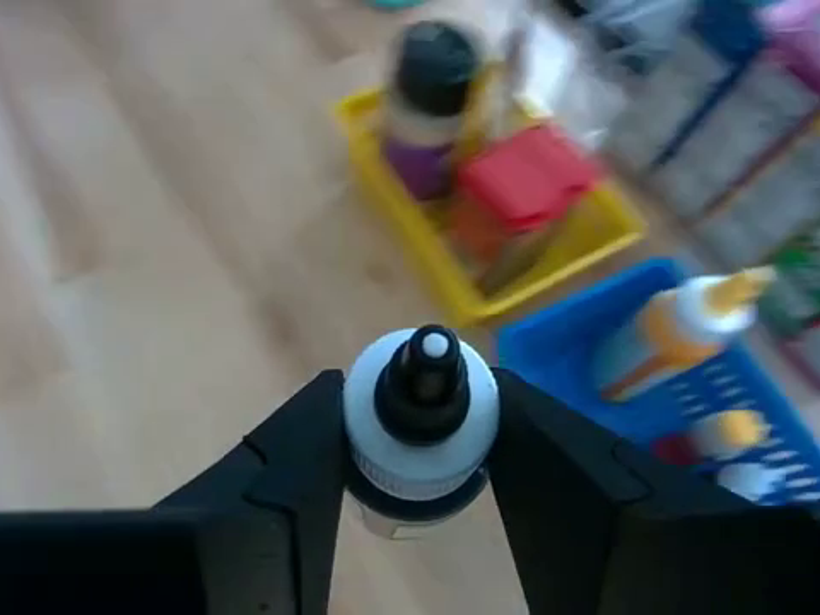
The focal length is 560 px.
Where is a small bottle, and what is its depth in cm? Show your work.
Position in the image: (696, 315)
Edge pixels: (667, 290), (701, 361)
Span in pixels = sqrt((701 - 667)**2 + (361 - 290)**2) = 79 px
Real span ~ 3.5 cm
Depth = focal length * real span / span in pixels = 560 * 3.5 / 79 = 24.8 cm
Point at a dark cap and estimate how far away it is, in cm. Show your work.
Position in the image: (438, 53)
Edge pixels: (398, 59), (474, 78)
Span in pixels = sqrt((474 - 398)**2 + (78 - 59)**2) = 78 px
Real span ~ 3.6 cm
Depth = focal length * real span / span in pixels = 560 * 3.6 / 78 = 25.8 cm
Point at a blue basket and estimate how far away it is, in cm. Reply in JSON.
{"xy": [549, 342], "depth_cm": 29.9}
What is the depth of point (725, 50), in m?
0.290
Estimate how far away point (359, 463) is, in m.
0.094
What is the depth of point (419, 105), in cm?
26.7
